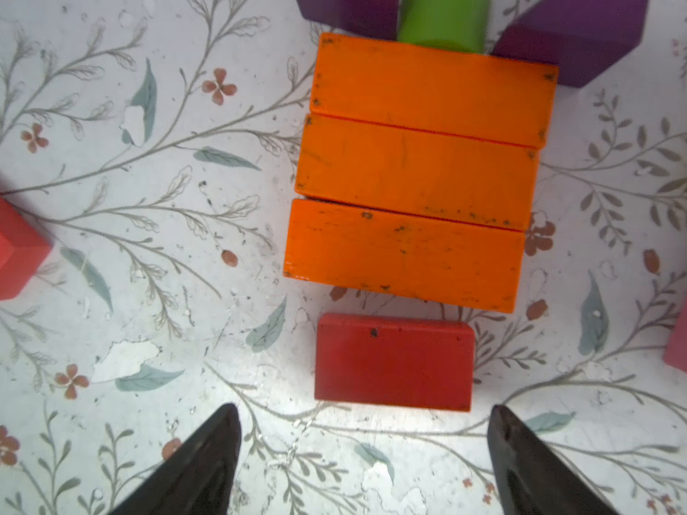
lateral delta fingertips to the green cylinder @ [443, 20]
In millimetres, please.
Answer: Probably 27 millimetres to the right.
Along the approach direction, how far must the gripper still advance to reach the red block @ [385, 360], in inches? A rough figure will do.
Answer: Roughly 1 inch ahead of the tips.
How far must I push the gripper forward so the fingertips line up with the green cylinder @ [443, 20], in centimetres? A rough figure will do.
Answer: Roughly 7 centimetres ahead of the tips.
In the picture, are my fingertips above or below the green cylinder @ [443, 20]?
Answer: The fingertips appear below the green cylinder @ [443, 20] in the picture.
